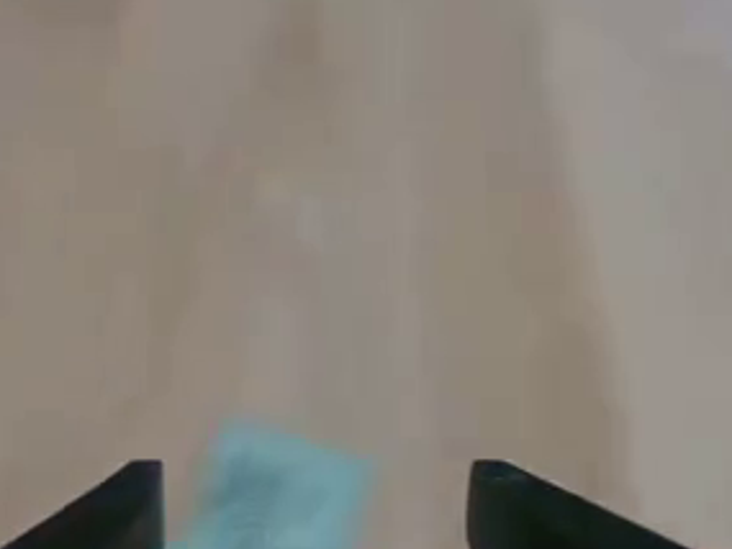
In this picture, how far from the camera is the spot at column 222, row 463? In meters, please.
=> That's 0.175 m.
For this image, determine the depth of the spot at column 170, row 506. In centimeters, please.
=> About 16.6 cm.
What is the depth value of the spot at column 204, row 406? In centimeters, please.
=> Roughly 18.2 cm from the viewpoint.
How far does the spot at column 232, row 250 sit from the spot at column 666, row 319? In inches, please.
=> The distance is about 4.6 in.
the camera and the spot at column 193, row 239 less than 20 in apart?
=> Yes.
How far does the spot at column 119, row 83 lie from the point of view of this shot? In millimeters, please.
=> About 239 mm.
